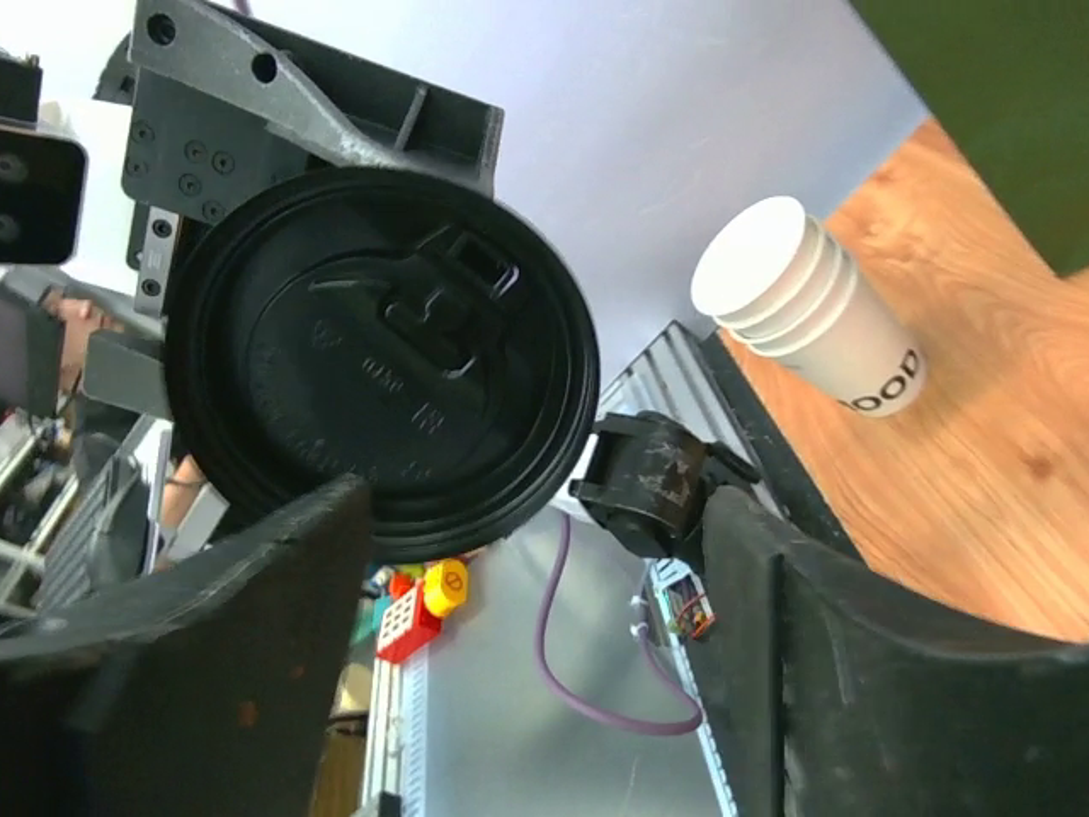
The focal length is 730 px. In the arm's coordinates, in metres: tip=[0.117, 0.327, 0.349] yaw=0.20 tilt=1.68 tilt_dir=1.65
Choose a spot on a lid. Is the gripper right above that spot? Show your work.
Lid: pixel (380, 353)
Where the gripper would land: right of the image
Error right in the image ~ -0.015 m
Error up in the image ~ 0.032 m
Image right, in the arm's axes = (cos(yaw), sin(yaw)) = (cos(0.20), sin(0.20)) = (0.980, 0.199)
Image up, in the arm's axes = (-sin(yaw), cos(yaw)) = (-0.199, 0.980)
Move = error right * image right + error up * image up = -0.015 * (0.980, 0.199) + 0.032 * (-0.199, 0.980) = (-0.021, 0.028) m
Goal = tip + move = (0.117, 0.327) + (-0.021, 0.028) = (0.096, 0.355) m
Length of the move = sqrt((-0.021)**2 + 0.028**2) = 0.035 m
Lined up (within 0.02 m)? 0.035 >= 0.02, so no
